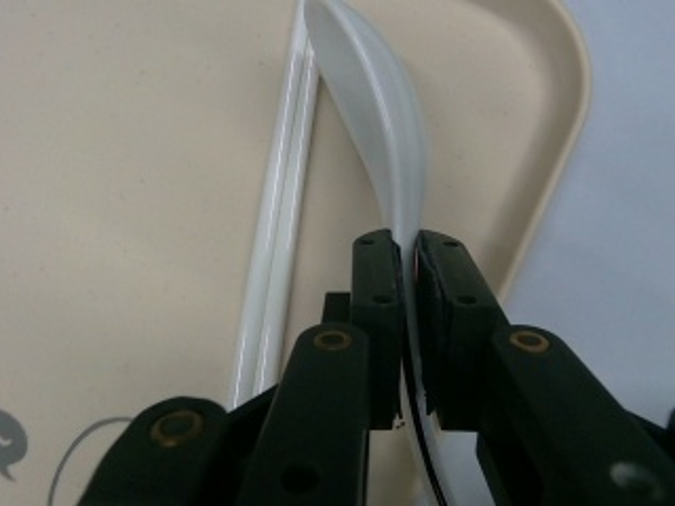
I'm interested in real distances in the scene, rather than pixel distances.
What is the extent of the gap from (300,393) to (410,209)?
2.33 inches

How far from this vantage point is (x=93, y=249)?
0.132 metres

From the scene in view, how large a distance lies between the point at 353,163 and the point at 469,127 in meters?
0.036

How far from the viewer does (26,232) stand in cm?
13.2

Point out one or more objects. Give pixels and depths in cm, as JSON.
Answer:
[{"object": "white spoon", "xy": [376, 104], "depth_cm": 10.0}]

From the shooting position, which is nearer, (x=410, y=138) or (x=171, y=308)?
(x=410, y=138)

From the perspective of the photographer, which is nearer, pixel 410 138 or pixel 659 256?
pixel 410 138

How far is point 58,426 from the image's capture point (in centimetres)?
12.8

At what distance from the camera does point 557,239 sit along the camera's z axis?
13.4cm

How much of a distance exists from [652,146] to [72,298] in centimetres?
17.8

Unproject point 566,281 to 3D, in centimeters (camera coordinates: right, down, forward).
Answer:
(6.9, 0.9, 13.3)

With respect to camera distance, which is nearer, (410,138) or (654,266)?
(410,138)

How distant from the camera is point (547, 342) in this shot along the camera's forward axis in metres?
0.069

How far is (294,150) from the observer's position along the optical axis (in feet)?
0.437

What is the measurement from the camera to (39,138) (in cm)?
13.4

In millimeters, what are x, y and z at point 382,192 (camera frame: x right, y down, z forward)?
(11, -14, 109)

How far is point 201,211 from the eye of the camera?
0.133 metres

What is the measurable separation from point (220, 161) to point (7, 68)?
6.6 centimetres
